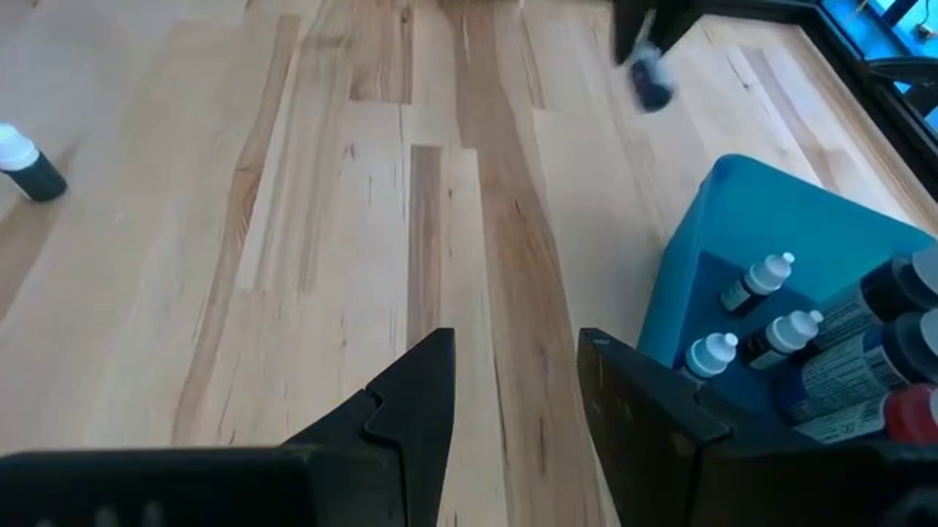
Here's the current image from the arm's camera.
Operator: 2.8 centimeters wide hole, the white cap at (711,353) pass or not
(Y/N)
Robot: Y
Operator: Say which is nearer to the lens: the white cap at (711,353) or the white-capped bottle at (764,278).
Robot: I'd say the white cap.
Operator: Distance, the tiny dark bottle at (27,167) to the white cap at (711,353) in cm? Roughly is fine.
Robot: Roughly 34 centimeters.
